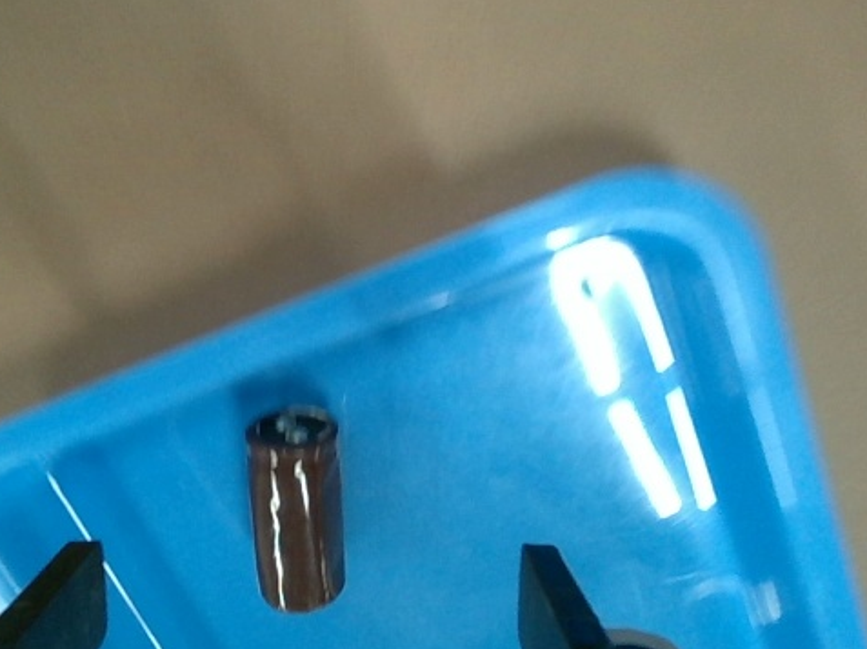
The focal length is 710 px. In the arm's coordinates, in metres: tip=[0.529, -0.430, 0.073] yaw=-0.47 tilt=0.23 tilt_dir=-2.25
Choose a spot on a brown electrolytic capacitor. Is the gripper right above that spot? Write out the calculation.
Brown electrolytic capacitor: pixel (297, 482)
Going straight down, the gripper lands at: (327, 486)
Error right in the picture ≈ -0.008 m
Error up in the picture ≈ 0.003 m
Picture right, in the arm's axes = (cos(yaw), sin(yaw)) = (cos(-0.47), sin(-0.47)) = (0.892, -0.453)
Picture up, in the arm's axes = (-sin(yaw), cos(yaw)) = (0.453, 0.892)
Move = error right × picture right + error up × picture up = -0.008 × (0.892, -0.453) + 0.003 × (0.453, 0.892) = (-0.006, 0.006) m
New position = tip + move = (0.529, -0.430) + (-0.006, 0.006) = (0.523, -0.424) m
Distance to move = √((-0.006)² + 0.006²) = 0.008 m
Lined up (within 0.02 m)? 0.008 < 0.02, so yes
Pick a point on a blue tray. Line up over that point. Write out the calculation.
Blue tray: pixel (571, 377)
Going straight down, the gripper lands at: (327, 486)
Error right in the picture ≈ 0.077 m
Error up in the picture ≈ 0.021 m
Picture right, in the arm's axes = (cos(yaw), sin(yaw)) = (cos(-0.47), sin(-0.47)) = (0.892, -0.453)
Picture up, in the arm's axes = (-sin(yaw), cos(yaw)) = (0.453, 0.892)
Move = error right × picture right + error up × picture up = 0.077 × (0.892, -0.453) + 0.021 × (0.453, 0.892) = (0.078, -0.016) m
New position = tip + move = (0.529, -0.430) + (0.078, -0.016) = (0.607, -0.446) m
Distance to move = √(0.078² + (-0.016)²) = 0.080 m
Lined up before moving (within 0.02 m)? 0.080 ≥ 0.02, so no
